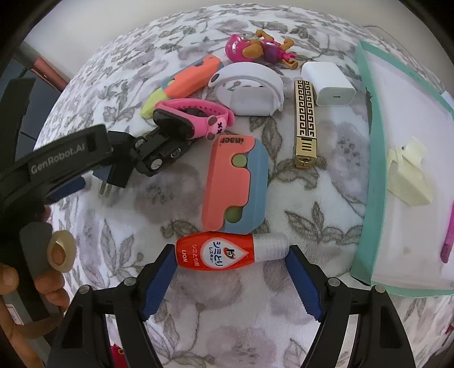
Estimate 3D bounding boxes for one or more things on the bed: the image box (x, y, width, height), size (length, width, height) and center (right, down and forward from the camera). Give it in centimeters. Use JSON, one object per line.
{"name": "gold lighter", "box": [294, 80, 23, 88], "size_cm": [8.3, 1.7, 2.0], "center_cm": [6.2, -5.3, 12.9]}
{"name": "orange and blue toy", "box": [202, 135, 66, 99], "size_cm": [6.9, 4.1, 2.0], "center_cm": [0.8, 0.0, 12.5]}
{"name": "white plastic watch band", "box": [208, 62, 76, 54], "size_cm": [5.7, 3.2, 4.6], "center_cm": [1.8, -8.1, 13.2]}

